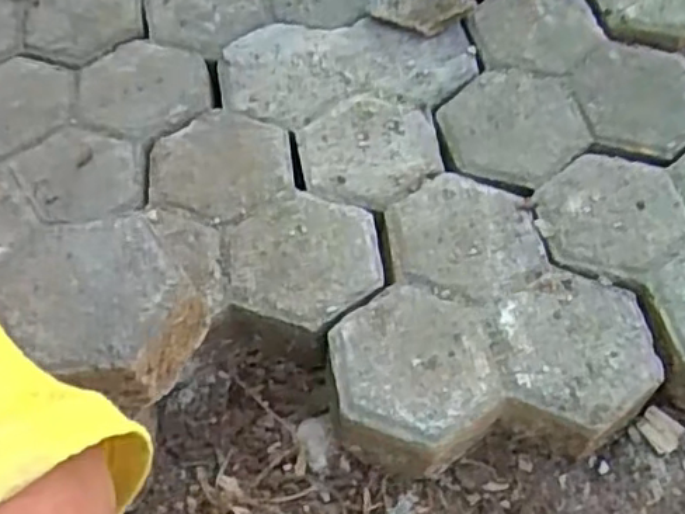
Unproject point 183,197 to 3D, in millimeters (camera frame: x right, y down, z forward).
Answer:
(-106, -40, 557)

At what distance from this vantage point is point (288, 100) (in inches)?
24.07

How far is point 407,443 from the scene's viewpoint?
46.4 centimetres

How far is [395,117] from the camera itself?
594 mm

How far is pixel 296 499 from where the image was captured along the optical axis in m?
0.49

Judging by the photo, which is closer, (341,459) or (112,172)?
(341,459)

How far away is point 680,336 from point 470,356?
0.12 metres

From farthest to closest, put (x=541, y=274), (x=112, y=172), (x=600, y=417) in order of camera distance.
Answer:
1. (x=112, y=172)
2. (x=541, y=274)
3. (x=600, y=417)

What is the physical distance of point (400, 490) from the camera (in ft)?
1.62

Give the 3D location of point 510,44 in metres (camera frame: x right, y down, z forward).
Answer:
(0.124, -0.157, 0.610)

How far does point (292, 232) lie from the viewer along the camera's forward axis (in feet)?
1.76

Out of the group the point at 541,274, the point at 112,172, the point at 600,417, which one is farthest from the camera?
the point at 112,172

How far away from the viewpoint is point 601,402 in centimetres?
47.1

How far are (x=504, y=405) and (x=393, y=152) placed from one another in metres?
0.20

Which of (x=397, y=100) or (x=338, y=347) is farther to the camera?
(x=397, y=100)

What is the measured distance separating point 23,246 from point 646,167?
0.40 meters

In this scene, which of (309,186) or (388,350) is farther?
(309,186)

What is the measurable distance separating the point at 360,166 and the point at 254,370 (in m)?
0.16

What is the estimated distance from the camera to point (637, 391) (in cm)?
47.4

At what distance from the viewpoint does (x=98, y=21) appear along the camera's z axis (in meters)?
0.67

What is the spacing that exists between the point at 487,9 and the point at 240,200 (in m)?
0.24

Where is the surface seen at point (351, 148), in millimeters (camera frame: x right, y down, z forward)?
(6, -76, 579)

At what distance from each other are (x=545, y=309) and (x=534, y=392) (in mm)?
56
